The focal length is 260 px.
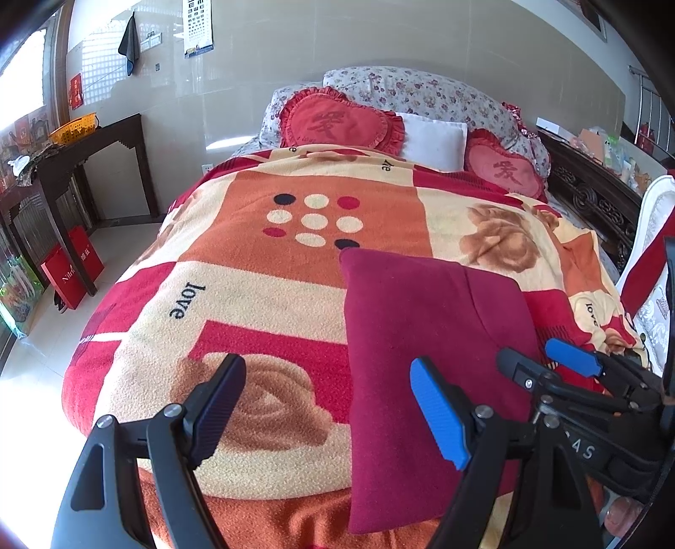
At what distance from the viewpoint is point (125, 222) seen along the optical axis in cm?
148.7

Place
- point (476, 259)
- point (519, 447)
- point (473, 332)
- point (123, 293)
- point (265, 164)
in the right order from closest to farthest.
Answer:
point (519, 447) < point (473, 332) < point (123, 293) < point (476, 259) < point (265, 164)

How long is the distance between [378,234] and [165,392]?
0.340m

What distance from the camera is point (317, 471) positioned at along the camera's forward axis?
0.528 feet

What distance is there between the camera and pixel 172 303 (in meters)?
0.259

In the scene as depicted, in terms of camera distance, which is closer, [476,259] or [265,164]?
[476,259]

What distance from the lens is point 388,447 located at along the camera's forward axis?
0.140 m

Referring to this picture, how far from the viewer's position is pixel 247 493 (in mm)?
136

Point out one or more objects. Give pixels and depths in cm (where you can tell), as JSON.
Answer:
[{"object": "red bag", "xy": [62, 280]}, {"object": "blanket", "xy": [188, 302], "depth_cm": 26.3}]

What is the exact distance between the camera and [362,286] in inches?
9.07

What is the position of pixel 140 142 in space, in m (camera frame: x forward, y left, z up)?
(1.135, 1.191, 0.936)

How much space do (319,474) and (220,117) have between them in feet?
5.123

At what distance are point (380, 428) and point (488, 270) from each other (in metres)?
0.302

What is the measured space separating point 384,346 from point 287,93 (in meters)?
1.047

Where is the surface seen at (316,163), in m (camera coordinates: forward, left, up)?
(0.470, 0.019, 0.249)

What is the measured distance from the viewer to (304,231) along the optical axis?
0.374 metres

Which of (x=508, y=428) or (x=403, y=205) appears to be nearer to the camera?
(x=508, y=428)

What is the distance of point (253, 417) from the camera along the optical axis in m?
0.194
